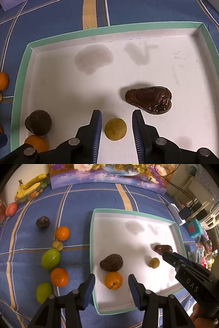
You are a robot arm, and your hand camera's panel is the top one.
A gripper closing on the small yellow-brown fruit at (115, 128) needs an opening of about 2.6 cm.
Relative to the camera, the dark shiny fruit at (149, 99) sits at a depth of 15.6 cm.
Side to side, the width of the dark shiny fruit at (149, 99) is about 3.0 cm.
